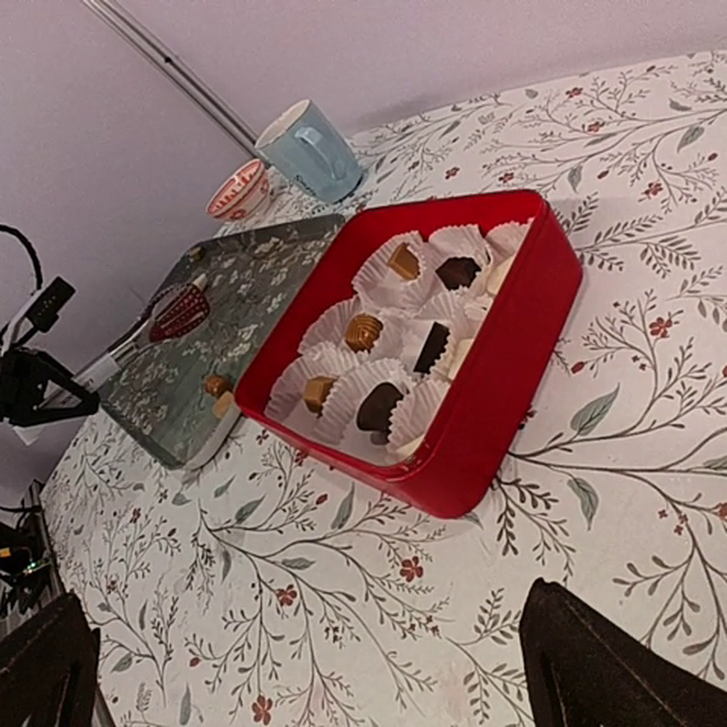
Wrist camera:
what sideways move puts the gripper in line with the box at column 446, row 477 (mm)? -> Right: 65 mm.
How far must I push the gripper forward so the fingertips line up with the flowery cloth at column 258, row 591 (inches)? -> 6.2 in.
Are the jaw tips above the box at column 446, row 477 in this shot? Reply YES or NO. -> NO.
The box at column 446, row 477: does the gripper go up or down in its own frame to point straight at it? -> Down.
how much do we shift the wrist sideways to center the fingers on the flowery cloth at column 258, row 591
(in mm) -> Left: 30 mm.
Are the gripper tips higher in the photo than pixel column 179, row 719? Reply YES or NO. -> YES.
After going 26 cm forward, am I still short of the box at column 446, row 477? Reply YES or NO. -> NO.
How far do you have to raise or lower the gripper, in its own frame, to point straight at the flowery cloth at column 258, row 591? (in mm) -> Down: 181 mm.
